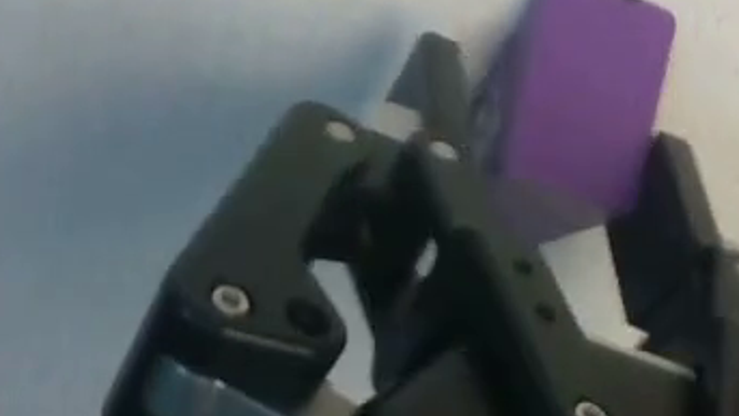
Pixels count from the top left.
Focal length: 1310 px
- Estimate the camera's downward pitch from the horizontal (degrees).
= 56
